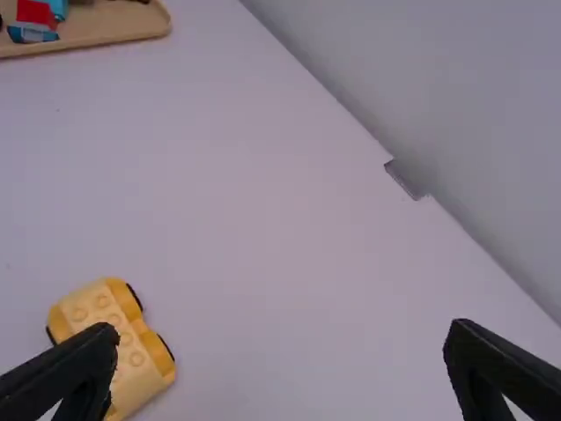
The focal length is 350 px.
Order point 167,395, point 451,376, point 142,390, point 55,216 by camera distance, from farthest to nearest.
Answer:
1. point 55,216
2. point 167,395
3. point 142,390
4. point 451,376

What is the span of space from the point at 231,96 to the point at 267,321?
0.30m

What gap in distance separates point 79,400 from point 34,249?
0.26 meters

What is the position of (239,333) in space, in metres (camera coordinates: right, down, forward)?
(-0.035, 0.105, 0.294)

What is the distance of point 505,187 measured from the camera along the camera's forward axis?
1.340 feet

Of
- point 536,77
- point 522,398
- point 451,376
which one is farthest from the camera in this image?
point 536,77

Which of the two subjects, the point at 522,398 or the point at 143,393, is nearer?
the point at 522,398

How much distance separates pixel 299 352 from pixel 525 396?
25.1 cm

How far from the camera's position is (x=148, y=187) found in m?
0.35

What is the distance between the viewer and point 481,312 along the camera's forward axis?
376 mm

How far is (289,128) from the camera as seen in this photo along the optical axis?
0.46 m

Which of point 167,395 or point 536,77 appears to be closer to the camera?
point 167,395

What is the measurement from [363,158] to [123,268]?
1.050 feet

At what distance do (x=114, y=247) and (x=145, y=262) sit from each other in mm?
31

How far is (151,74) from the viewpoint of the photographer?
1.440ft

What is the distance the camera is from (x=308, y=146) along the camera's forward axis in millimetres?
446

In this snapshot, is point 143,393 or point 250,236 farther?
point 250,236

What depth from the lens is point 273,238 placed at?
1.165 feet

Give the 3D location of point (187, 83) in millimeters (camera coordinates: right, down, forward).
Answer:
(-121, -165, 448)

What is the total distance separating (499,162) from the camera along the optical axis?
403 millimetres

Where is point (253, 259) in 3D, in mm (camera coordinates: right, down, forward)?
(-27, 48, 336)

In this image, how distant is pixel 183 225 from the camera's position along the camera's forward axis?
0.34 meters

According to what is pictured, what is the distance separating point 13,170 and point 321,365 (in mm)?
333
